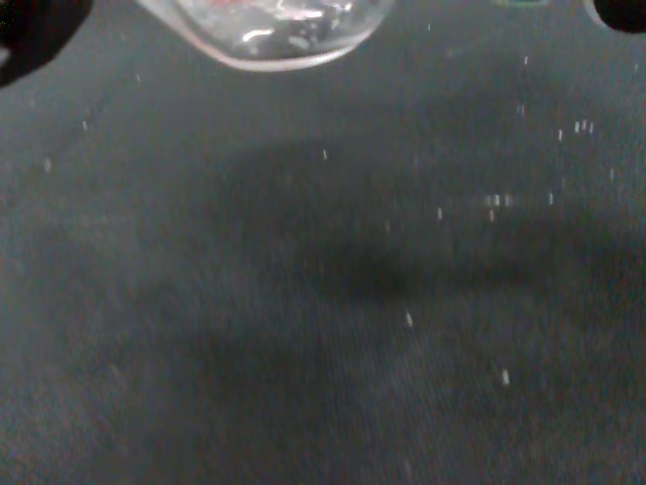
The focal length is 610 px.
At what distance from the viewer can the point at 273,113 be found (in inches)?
9.16

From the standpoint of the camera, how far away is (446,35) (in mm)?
262
